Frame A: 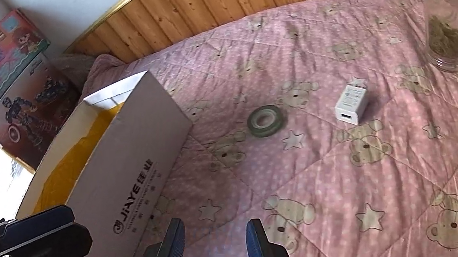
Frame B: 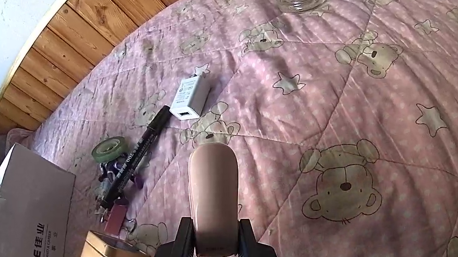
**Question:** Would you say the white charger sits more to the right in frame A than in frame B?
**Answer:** yes

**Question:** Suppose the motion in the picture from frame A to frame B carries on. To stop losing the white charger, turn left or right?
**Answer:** left

